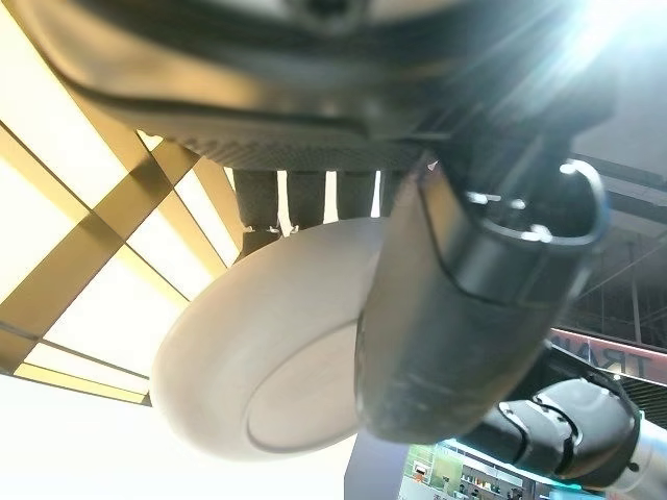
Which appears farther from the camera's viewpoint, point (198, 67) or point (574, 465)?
point (574, 465)

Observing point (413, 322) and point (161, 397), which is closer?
point (413, 322)

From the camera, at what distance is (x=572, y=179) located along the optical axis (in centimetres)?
5.4

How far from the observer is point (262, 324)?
0.082 meters

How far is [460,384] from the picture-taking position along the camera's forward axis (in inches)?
2.51

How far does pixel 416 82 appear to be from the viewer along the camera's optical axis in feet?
0.154

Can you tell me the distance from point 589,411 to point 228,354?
9.57 inches

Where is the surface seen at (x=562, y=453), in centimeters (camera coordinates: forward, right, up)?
(19.4, 13.2, -11.7)

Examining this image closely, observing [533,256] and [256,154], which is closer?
[533,256]

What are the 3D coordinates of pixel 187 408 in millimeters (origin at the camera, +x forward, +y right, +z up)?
(93, -46, -43)

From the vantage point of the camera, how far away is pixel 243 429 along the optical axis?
0.102m

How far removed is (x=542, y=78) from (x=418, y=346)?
0.157 ft

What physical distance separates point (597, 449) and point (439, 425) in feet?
0.675

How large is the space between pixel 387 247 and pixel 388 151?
0.020 metres

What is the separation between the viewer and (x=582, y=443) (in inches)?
7.83

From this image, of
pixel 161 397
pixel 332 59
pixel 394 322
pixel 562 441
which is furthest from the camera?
pixel 562 441

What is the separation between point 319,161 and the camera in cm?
7.7

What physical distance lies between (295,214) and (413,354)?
89 mm

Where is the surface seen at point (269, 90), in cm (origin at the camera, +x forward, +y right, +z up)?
(4.8, -1.2, 2.6)

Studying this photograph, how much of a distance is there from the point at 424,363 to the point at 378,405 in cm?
2.4

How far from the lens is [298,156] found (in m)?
0.074

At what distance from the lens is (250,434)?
10.6cm

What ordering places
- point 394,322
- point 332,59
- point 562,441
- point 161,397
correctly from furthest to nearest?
1. point 562,441
2. point 161,397
3. point 394,322
4. point 332,59
